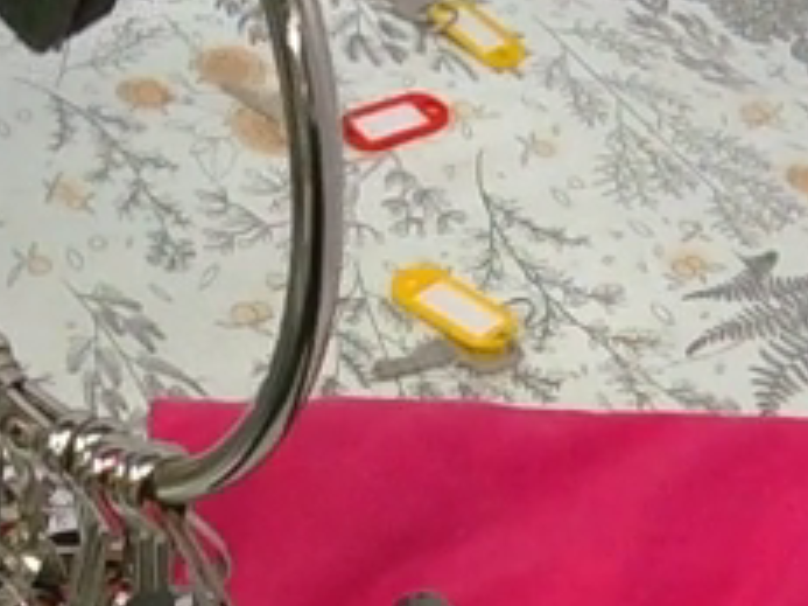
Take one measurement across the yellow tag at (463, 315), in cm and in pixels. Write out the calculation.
Physical size: about 4.8 cm
Edges: (395, 274), (509, 343)
Apparent size = sqrt((509 - 395)^2 + (343 - 274)^2) = 133 px
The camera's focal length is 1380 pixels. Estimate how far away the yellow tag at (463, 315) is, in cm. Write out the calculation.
Depth = focal length * physical size / apparent size = 1380 * 4.8 / 133 = 49.8 cm
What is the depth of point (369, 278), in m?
0.476
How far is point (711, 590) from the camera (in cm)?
38.2
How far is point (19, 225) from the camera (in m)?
0.481
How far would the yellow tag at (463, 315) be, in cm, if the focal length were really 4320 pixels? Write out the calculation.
Depth = focal length * physical size / apparent size = 4320 * 4.8 / 133 = 155.9 cm
